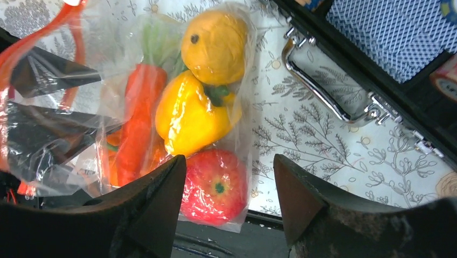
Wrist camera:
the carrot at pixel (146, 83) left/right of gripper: Left.
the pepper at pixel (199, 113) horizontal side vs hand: Left.
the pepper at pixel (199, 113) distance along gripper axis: 6.2 cm.
